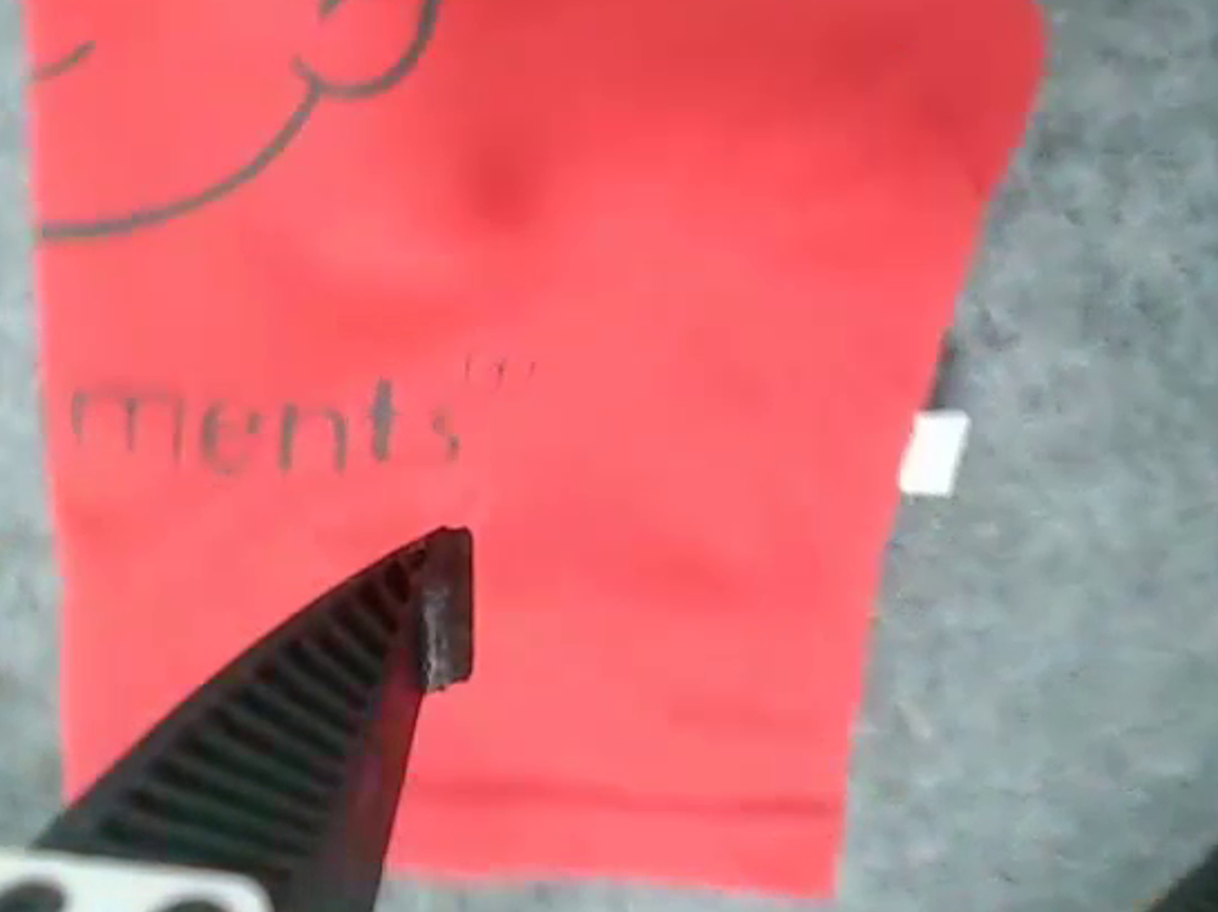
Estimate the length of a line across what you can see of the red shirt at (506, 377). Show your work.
Physical size ≈ 16.2 cm
Endpoints: (43, 345), (920, 406)
Size in the image = √((920 - 43)² + (406 - 345)²) = 879 px
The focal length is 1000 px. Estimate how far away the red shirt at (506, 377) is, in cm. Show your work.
Depth = focal length · physical size / size in the image = 1000 · 16.2 / 879 = 18.4 cm
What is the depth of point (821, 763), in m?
0.214
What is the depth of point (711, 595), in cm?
20.0
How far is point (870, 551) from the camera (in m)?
0.194
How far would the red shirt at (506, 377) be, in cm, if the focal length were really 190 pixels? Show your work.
Depth = focal length · physical size / size in the image = 190 · 16.2 / 879 = 3.5 cm
